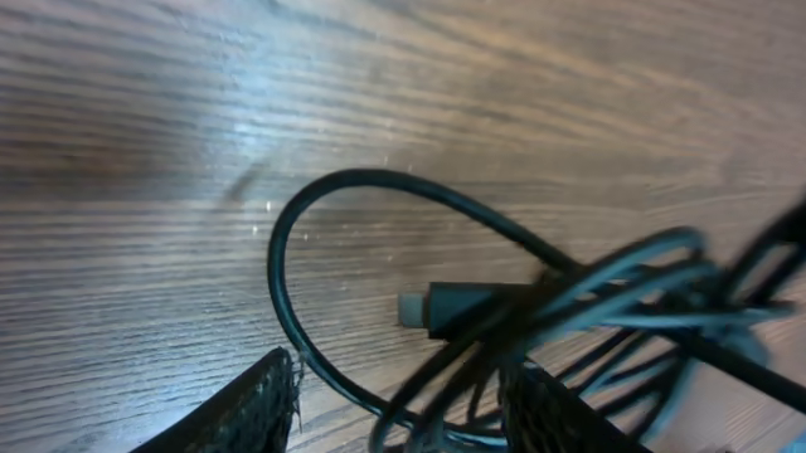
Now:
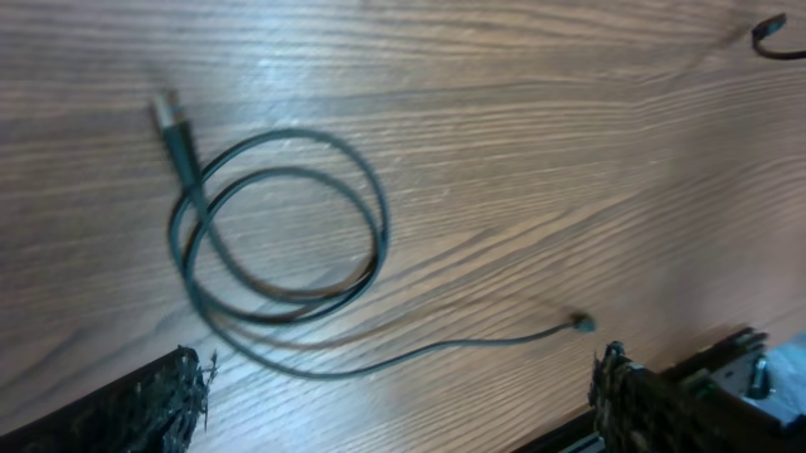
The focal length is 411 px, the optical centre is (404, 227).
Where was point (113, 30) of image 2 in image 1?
[37, 64]
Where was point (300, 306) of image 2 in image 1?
hidden
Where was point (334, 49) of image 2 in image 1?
[332, 123]
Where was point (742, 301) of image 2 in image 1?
[725, 422]
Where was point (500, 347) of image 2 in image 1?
out of view
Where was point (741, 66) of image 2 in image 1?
[735, 183]
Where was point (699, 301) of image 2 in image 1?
[686, 422]
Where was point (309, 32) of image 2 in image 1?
[304, 99]
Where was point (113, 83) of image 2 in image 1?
[23, 132]
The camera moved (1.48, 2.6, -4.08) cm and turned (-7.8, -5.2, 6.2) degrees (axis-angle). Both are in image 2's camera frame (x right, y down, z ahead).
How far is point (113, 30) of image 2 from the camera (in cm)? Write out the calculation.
Match in image 1: (37, 64)
Lens distortion: small
Without the rotation = (37, 64) rotated by (7.8, 5.2, -6.2) degrees = (64, 50)
Parallax in x = 64 - 113 = -49 px
Pixels from centre = 64 - 404 = -340 px
Depth = (focal length * move right - pixels from centre * move ahead) / parallax = (411 * 1.48 - (-340) * (-4.08)) / (-49) = (608.28 - 1387.2) / (-49) = -778.92 / (-49) = 15.9 cm
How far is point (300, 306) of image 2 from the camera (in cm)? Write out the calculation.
Match in image 1: hidden, so can't triangulate
Depth by eye ~ 22.7 cm
